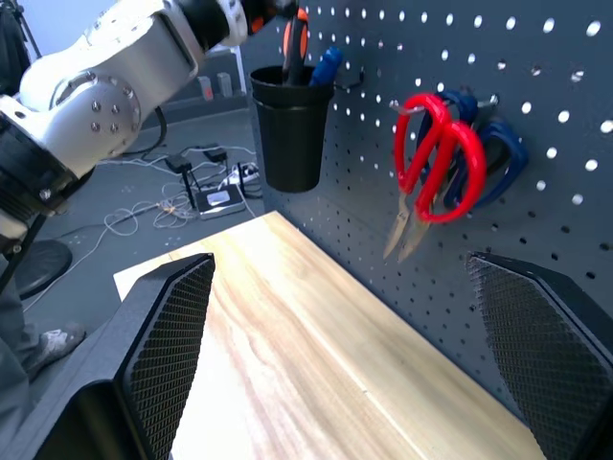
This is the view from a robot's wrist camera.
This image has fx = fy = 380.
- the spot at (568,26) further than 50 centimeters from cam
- no
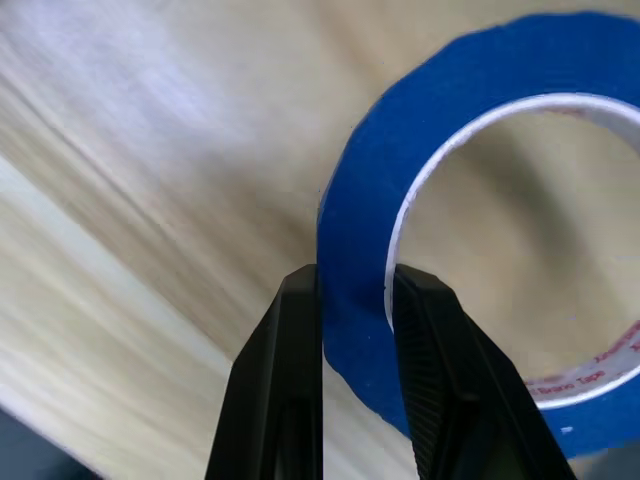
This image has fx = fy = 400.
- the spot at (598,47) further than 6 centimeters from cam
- yes
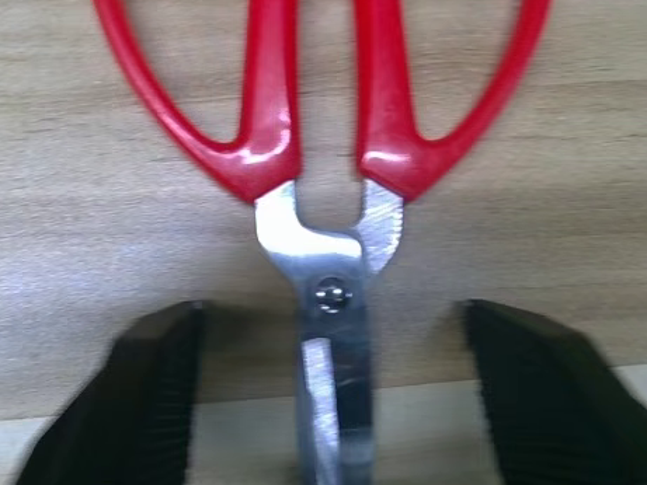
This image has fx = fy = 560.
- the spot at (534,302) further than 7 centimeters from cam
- yes
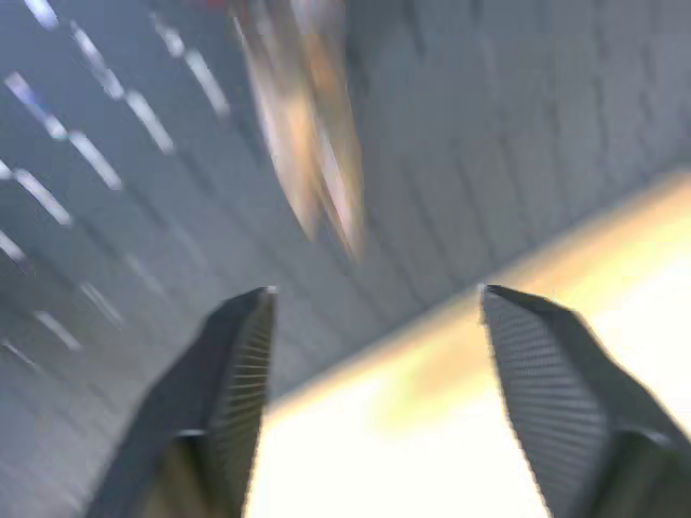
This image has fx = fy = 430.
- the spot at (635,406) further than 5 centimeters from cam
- yes
